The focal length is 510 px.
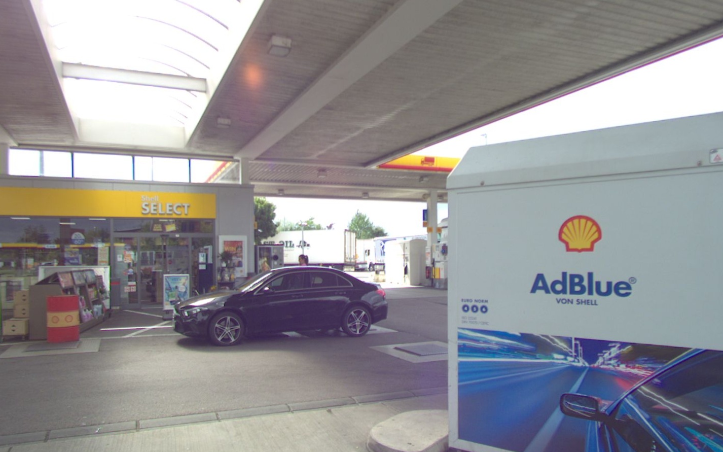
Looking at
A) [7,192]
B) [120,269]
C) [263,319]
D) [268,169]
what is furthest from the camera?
[268,169]

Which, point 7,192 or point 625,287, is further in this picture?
point 7,192

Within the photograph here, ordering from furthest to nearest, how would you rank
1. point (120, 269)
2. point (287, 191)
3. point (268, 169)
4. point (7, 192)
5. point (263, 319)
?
1. point (287, 191)
2. point (268, 169)
3. point (120, 269)
4. point (7, 192)
5. point (263, 319)

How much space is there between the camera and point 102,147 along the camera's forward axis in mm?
15380

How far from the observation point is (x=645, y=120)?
3192mm

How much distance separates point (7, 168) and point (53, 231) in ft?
27.4

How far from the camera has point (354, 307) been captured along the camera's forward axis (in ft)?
34.5

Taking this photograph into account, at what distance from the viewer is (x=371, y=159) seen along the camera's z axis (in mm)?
18630

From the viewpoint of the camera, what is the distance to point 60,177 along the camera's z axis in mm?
15050

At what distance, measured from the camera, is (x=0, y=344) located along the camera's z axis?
30.6ft

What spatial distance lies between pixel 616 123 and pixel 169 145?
573 inches

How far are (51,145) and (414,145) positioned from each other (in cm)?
1127

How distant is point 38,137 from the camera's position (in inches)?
545

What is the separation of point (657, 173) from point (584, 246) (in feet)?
1.83

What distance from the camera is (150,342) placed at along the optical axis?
31.8 feet

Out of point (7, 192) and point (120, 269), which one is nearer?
point (7, 192)

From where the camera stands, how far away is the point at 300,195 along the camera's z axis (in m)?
27.9

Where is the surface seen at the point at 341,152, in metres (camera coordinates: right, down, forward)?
(-0.69, -2.38, 17.23)

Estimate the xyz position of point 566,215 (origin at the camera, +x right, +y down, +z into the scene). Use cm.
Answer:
(124, -6, 321)

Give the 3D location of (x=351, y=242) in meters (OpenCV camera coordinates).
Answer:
(-0.92, 1.42, 45.36)

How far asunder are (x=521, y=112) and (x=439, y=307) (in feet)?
46.1

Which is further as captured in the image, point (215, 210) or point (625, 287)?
point (215, 210)

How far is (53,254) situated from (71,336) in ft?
46.9
